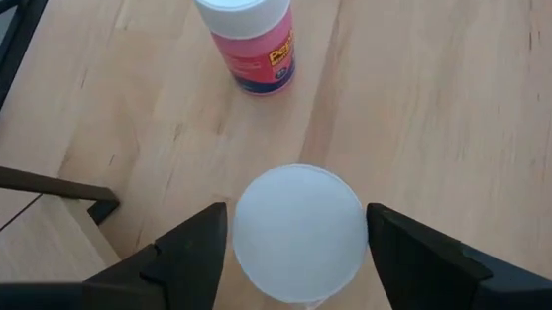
### Find the depth of the white-capped bottle at 300,231. A rough figure will do.
10 centimetres.

### Would the point at 59,278 be more than 24 centimetres from the camera in this shot?
No.

### What's the distance to the point at 296,146 from the camera position? A rough figure will do.
18 centimetres.

### What depth would a depth sensor at the camera report for the point at 539,197? A rough figure will do.
16 centimetres.

### Tell me the distance between the camera and the point at 65,37. A rough figure will do.
21 centimetres.

### In three-dimensional space, how far apart are the point at 296,146 and the white-capped bottle at 300,231? A rough figure will do.
8 centimetres.

